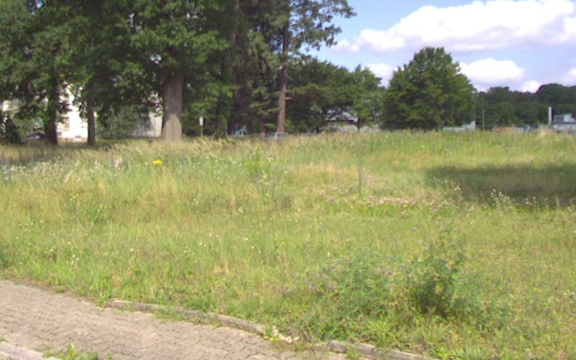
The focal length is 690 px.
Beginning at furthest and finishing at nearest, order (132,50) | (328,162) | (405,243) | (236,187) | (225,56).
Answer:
(225,56) → (132,50) → (328,162) → (236,187) → (405,243)

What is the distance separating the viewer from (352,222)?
442 inches

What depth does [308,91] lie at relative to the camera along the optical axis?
7736 centimetres

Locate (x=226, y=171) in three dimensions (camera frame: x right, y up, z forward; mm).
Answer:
(-1819, 237, 19985)

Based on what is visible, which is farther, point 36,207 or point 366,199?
point 366,199

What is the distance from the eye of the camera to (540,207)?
11646 mm

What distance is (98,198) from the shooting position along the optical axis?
1311 centimetres

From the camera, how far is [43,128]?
6206cm

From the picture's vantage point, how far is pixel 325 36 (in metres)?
76.7

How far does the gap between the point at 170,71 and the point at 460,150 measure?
14.2 meters

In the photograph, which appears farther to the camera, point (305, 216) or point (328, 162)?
point (328, 162)

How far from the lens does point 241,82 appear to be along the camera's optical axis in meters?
43.9

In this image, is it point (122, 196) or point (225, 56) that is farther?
point (225, 56)

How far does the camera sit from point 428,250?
26.3ft

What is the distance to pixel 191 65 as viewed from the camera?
3427cm

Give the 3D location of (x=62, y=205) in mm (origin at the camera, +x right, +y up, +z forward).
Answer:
(-4041, -468, 11980)

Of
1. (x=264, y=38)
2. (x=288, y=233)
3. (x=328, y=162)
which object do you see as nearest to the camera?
(x=288, y=233)

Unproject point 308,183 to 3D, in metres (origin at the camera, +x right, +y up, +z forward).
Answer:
(0.46, -0.08, 17.45)

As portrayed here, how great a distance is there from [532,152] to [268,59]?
49127 mm

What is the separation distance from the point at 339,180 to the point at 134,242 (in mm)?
9142

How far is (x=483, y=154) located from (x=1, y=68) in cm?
3563

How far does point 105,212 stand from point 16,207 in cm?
201

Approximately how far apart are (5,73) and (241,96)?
18.9 metres
